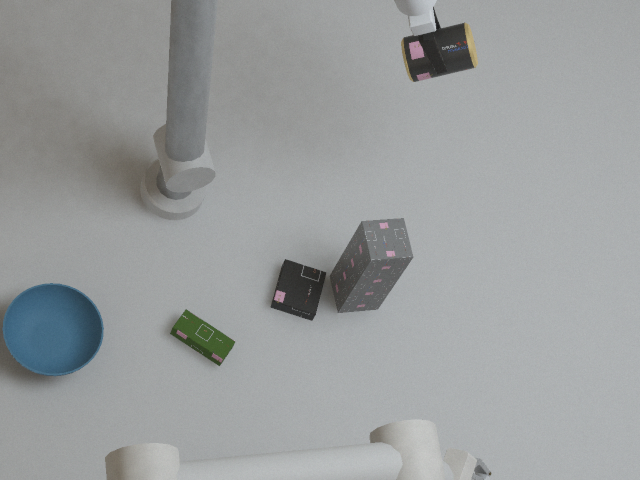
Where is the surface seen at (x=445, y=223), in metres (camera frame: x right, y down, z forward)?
(0.226, -0.030, 2.742)

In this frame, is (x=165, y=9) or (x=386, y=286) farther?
(x=165, y=9)

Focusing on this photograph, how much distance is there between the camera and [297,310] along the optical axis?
2566 millimetres

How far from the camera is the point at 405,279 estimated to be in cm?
266.9

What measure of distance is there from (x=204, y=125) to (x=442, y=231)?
548mm

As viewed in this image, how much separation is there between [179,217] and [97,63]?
0.337 m

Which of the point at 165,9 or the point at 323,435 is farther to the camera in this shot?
the point at 165,9

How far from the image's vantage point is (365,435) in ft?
8.259

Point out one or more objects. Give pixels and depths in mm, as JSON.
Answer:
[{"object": "box", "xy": [371, 265], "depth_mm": 2445}]

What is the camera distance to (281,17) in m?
2.857

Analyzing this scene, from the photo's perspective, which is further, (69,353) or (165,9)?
(165,9)

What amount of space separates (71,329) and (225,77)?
579 millimetres

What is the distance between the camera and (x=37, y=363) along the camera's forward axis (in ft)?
7.954

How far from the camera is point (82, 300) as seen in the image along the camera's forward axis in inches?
96.94

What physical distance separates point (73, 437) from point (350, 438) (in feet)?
1.486

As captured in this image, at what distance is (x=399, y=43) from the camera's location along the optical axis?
289.8 cm

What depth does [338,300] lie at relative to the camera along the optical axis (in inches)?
102.25

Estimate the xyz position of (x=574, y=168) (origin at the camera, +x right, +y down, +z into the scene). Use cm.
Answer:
(47.9, -13.5, 286.7)
